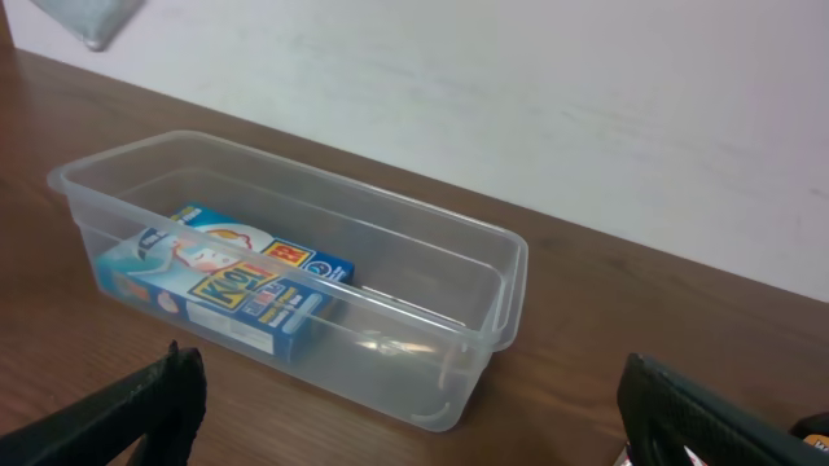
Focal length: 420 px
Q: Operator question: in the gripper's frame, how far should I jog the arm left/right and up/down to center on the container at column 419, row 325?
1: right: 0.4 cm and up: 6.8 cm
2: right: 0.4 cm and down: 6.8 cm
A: 2
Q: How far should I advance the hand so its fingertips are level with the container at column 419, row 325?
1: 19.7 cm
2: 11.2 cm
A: 2
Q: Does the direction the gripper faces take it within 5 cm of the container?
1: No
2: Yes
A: 1
